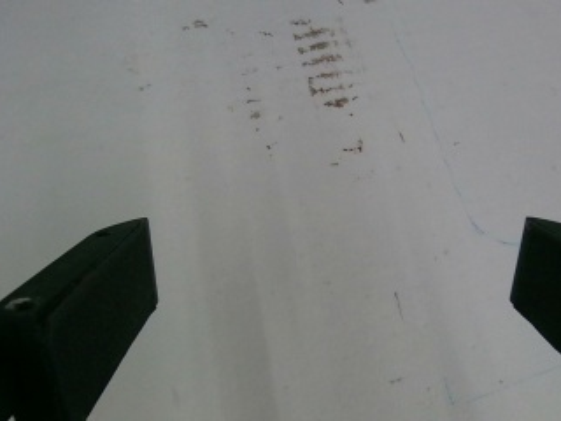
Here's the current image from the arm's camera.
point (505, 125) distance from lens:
26.0 centimetres
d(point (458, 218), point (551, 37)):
18.9 centimetres
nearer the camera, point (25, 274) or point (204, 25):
point (25, 274)
